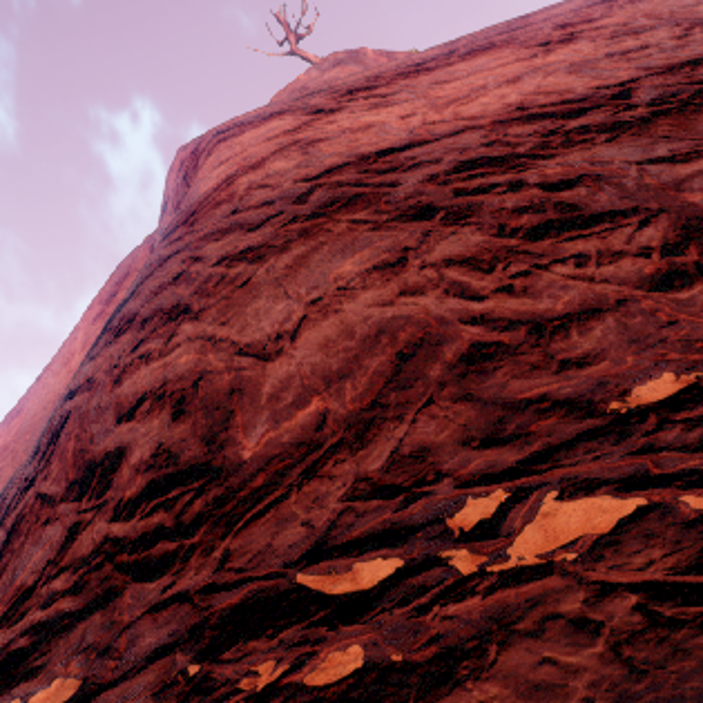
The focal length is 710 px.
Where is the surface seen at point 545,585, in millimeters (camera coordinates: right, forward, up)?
(548, 2090, -661)

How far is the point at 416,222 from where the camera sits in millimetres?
5258

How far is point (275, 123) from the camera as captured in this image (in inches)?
381

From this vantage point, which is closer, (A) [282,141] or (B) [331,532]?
(B) [331,532]

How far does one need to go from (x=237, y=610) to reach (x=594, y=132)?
472cm

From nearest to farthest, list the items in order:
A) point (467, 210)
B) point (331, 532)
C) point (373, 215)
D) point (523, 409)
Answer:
point (331, 532), point (523, 409), point (467, 210), point (373, 215)

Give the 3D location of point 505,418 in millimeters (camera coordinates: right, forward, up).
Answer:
(711, 3378, -304)

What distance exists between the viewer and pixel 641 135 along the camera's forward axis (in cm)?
542

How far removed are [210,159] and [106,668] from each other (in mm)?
7708

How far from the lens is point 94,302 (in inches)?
698

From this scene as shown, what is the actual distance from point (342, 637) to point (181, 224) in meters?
6.23

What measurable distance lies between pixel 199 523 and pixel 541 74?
253 inches

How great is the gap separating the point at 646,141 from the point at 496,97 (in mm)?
2746

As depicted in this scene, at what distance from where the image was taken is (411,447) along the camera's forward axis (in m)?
3.53

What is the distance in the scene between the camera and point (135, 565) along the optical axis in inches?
153

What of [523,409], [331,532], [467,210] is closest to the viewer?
[331,532]

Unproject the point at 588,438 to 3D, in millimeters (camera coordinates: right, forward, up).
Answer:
(938, 2907, -340)

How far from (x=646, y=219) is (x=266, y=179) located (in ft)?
14.4

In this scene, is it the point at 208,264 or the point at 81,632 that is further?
the point at 208,264

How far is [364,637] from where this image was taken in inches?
88.5

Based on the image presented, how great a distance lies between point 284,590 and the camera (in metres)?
2.81

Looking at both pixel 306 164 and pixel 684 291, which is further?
pixel 306 164

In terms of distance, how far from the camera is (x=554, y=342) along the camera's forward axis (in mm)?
3756
